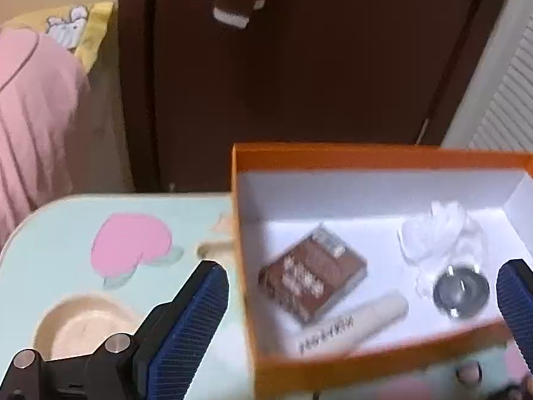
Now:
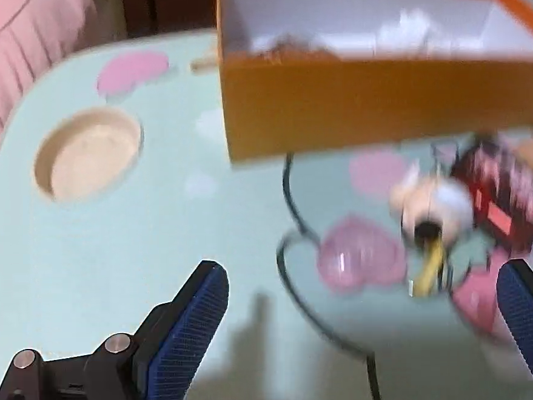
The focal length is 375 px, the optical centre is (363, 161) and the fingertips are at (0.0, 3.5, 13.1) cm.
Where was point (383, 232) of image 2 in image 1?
out of view
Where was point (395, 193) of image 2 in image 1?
out of view
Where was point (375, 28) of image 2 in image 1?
[403, 216]
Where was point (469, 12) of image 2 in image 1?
[497, 186]
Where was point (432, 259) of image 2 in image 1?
out of view
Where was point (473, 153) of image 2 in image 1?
out of view
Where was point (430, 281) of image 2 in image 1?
out of view
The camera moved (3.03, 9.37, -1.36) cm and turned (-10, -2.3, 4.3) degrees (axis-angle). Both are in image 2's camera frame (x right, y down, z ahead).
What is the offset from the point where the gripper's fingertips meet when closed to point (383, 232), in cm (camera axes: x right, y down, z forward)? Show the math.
Same point in image 1: out of view, so can't triangulate
Depth ≈ 16.5 cm
Right of the camera = (x − centre x) × depth ÷ focal length = (383 − 363) × 16.5 ÷ 375 = 0.9 cm
Down from the camera = (y − centre y) × depth ÷ focal length = (232 − 161) × 16.5 ÷ 375 = 3.1 cm
Offset = (right, down, depth) − fingertips = (0.9, 3.1, 16.5) − (0.0, 3.5, 13.1) = (0.9, -0.4, 3.4) cm
Is that point where the fingertips would close? no
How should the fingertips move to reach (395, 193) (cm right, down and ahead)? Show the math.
Same point in image 1: out of view, so can't triangulate
Depth ≈ 17.8 cm
Right of the camera = (x − centre x) × depth ÷ focal length = (395 − 363) × 17.8 ÷ 375 = 1.5 cm
Down from the camera = (y − centre y) × depth ÷ focal length = (193 − 161) × 17.8 ÷ 375 = 1.5 cm
Offset = (right, down, depth) − fingertips = (1.5, 1.5, 17.8) − (0.0, 3.5, 13.1) = (1.5, -2.0, 4.7) cm
Is that point where the fingertips would close? no
